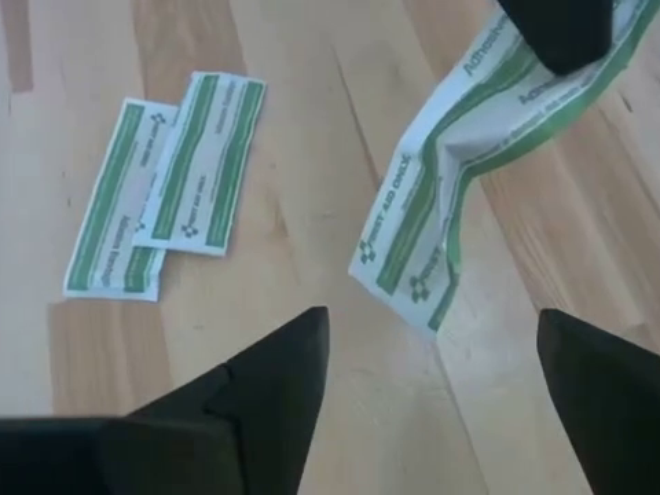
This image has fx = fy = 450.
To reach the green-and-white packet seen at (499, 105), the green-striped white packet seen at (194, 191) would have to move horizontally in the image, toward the right.
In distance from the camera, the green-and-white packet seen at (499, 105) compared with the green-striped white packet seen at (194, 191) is closer.
